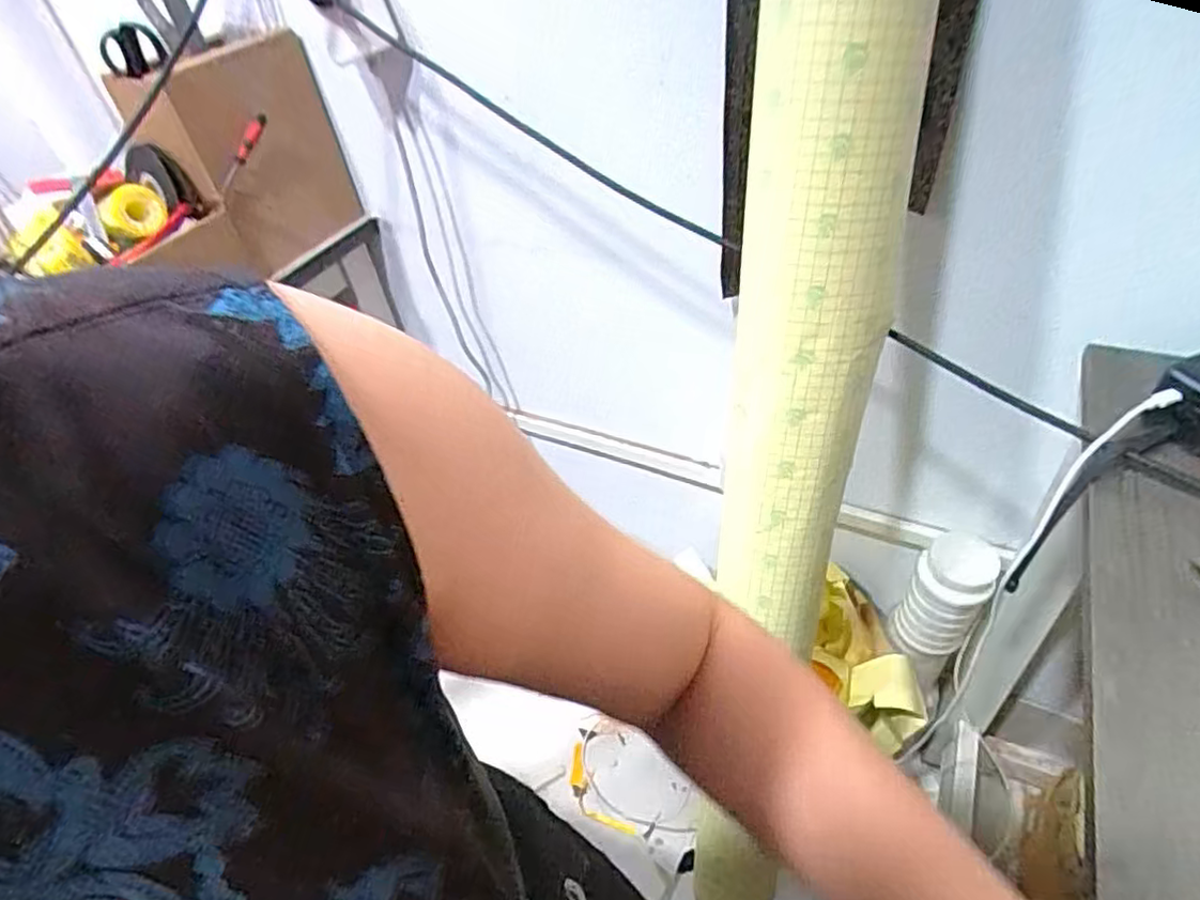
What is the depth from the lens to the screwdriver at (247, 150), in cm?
77.3
